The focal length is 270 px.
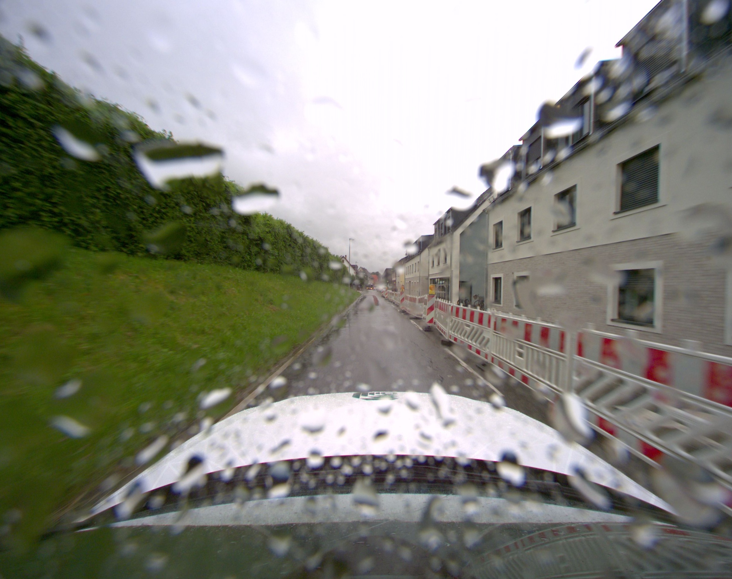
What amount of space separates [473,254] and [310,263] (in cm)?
1453

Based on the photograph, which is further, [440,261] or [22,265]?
[440,261]

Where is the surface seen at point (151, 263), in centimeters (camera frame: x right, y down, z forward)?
(-523, -57, 652)

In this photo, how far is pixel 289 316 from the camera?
941 cm

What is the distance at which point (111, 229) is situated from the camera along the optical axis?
6482 mm

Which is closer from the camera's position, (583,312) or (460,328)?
(460,328)

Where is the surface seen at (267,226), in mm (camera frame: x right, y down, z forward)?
(-5835, -3412, 15470)

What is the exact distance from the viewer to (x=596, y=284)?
26.3 ft

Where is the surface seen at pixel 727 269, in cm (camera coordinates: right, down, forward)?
(659, -34, 507)

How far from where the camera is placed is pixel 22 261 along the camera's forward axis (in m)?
3.69

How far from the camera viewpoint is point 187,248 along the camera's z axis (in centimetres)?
900

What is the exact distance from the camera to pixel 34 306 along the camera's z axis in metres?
3.26

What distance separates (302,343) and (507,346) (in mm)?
5188

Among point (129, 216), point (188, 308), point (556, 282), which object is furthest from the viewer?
point (556, 282)

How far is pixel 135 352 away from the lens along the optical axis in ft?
12.1

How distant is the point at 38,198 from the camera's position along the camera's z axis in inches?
199

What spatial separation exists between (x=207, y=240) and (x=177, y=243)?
1.99 m

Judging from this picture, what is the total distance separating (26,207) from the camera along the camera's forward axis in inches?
190

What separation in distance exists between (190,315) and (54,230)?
118 inches

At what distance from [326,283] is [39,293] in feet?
88.7

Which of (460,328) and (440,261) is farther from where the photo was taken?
(440,261)

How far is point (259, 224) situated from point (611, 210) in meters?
14.6

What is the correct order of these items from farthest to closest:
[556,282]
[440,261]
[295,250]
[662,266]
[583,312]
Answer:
[440,261]
[295,250]
[556,282]
[583,312]
[662,266]
